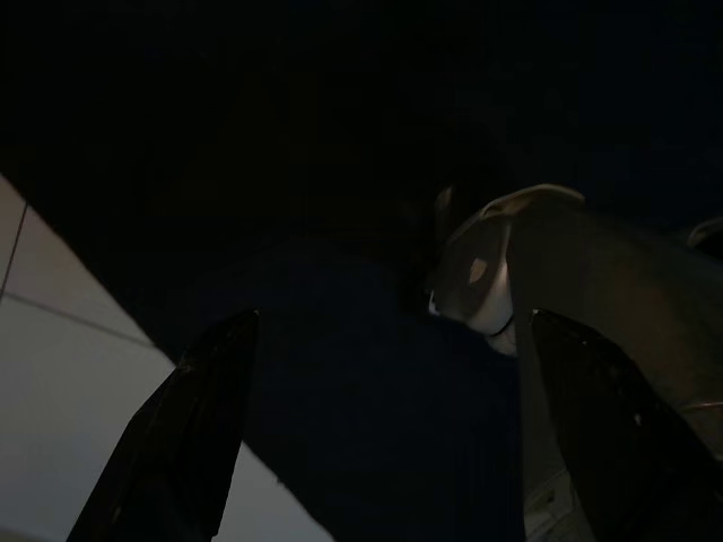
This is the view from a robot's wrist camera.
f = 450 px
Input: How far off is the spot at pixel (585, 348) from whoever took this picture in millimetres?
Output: 87 mm
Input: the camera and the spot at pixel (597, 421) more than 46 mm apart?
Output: Yes
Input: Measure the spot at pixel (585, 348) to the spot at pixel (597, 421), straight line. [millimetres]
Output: 14 mm
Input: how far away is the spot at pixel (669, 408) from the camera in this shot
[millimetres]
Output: 73 mm
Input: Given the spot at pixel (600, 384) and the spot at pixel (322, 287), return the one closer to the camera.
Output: The spot at pixel (600, 384)
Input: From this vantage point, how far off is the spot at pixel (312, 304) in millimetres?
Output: 628 mm
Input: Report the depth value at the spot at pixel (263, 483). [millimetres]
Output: 695 mm
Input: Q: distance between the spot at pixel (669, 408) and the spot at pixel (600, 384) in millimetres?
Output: 11 mm
